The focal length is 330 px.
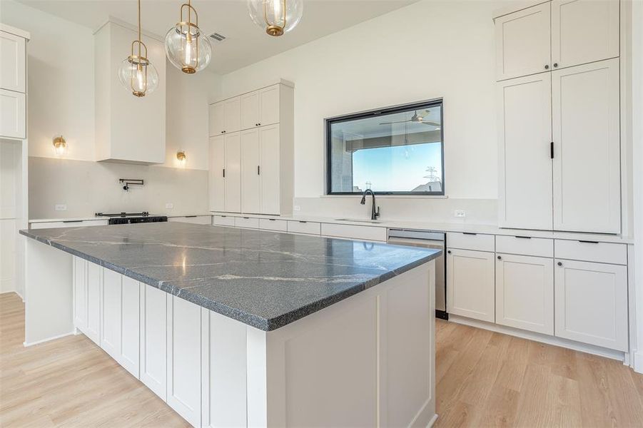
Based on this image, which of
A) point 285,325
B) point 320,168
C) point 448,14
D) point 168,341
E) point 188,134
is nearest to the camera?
point 285,325

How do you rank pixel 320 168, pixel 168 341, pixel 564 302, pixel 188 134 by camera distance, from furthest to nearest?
pixel 188 134 → pixel 320 168 → pixel 564 302 → pixel 168 341

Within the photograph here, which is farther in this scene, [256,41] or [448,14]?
[256,41]

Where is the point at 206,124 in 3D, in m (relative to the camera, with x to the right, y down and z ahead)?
(-2.01, -1.57, 5.79)

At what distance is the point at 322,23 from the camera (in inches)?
165

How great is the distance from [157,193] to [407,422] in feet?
16.0

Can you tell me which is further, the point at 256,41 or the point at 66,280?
the point at 256,41

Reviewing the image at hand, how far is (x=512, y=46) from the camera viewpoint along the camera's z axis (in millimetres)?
2768

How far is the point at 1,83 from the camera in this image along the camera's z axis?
3318mm

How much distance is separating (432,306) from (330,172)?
3.10m

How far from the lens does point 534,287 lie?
2.59 metres

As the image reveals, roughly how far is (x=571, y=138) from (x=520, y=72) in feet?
2.24

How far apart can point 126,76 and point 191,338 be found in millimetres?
2038

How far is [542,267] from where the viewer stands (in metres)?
2.56

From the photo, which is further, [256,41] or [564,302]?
[256,41]

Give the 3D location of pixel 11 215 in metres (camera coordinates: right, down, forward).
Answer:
(-3.73, 0.01, 3.97)

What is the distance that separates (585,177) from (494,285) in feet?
3.50

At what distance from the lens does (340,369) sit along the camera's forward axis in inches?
42.8

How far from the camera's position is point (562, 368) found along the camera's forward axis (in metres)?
2.22

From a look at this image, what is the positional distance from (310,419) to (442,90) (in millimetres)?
3458

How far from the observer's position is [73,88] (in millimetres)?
4262

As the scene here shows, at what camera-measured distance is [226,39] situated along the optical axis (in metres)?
4.66

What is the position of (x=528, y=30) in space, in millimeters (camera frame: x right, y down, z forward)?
(1681, -1493, 2688)
